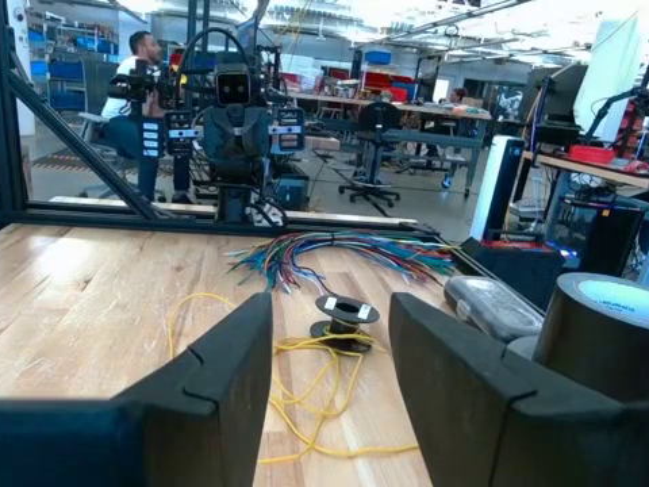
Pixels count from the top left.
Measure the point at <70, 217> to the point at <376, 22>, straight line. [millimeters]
around 4850 mm
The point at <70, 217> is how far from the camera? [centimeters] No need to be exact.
around 68 cm
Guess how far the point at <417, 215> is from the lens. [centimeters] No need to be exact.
around 389 cm
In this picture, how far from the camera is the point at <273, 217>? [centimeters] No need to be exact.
around 76 cm
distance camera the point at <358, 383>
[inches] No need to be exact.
around 16 in
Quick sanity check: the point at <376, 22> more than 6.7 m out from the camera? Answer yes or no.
no
